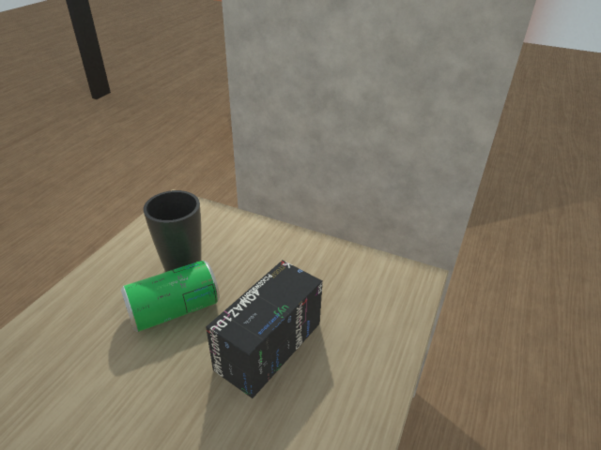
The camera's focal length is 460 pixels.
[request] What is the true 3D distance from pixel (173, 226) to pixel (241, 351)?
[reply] 21.5 centimetres
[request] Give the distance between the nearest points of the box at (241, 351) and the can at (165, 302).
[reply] 6.2 centimetres
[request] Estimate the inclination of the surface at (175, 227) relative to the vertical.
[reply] 2 degrees
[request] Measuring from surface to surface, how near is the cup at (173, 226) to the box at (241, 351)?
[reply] 13.3 centimetres
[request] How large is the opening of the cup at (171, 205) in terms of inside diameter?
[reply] 7.0 centimetres
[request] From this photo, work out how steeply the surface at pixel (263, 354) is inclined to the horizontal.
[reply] 90 degrees
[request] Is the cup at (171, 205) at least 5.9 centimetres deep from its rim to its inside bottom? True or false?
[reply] true
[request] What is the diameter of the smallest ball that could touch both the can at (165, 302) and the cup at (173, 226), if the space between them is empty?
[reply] 1.2 centimetres
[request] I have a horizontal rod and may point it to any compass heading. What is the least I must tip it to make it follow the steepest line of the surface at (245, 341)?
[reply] 0 degrees
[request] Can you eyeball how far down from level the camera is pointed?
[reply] 38 degrees
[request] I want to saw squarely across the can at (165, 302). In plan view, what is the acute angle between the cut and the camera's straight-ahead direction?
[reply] 29 degrees
